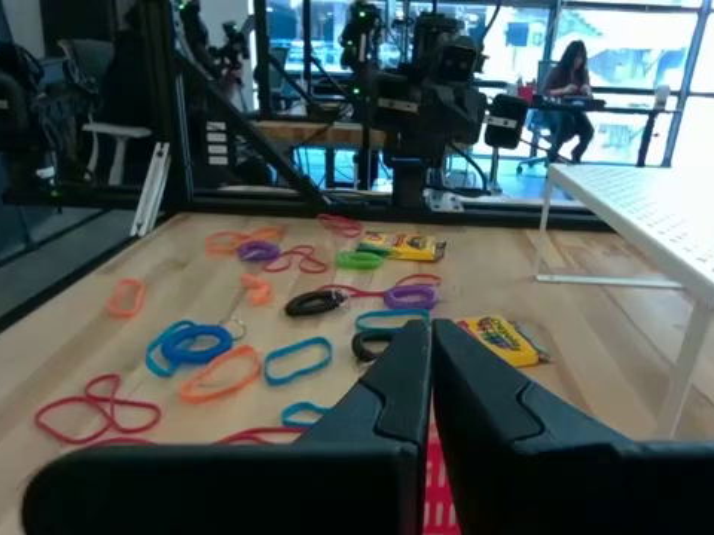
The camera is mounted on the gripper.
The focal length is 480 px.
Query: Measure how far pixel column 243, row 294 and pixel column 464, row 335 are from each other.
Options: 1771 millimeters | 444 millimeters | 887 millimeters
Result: 444 millimeters
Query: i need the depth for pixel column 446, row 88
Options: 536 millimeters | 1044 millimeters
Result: 536 millimeters
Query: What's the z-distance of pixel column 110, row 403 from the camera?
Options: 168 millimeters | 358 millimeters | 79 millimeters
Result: 358 millimeters
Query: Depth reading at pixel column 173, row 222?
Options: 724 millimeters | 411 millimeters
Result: 724 millimeters
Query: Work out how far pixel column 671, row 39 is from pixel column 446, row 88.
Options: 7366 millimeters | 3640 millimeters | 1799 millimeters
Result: 3640 millimeters
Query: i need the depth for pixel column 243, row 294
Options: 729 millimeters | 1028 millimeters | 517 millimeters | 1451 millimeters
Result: 517 millimeters
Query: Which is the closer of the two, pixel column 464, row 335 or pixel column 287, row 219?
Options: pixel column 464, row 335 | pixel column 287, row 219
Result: pixel column 464, row 335
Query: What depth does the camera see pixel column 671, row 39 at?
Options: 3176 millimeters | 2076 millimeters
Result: 3176 millimeters
